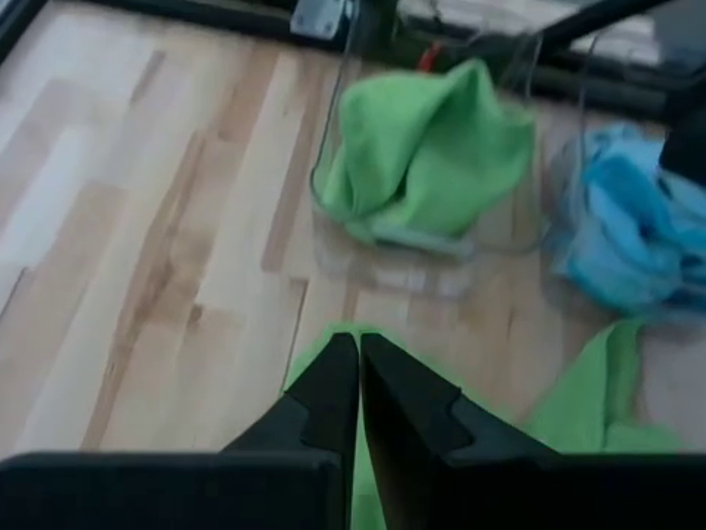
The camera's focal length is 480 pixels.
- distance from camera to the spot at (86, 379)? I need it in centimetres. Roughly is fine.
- 34 centimetres
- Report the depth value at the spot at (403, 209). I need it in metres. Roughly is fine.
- 0.40 metres
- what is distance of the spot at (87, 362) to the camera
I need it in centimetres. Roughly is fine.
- 35 centimetres
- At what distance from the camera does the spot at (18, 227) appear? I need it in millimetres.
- 387 millimetres
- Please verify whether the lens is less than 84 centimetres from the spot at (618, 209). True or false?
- True
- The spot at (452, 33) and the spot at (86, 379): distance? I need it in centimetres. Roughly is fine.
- 50 centimetres
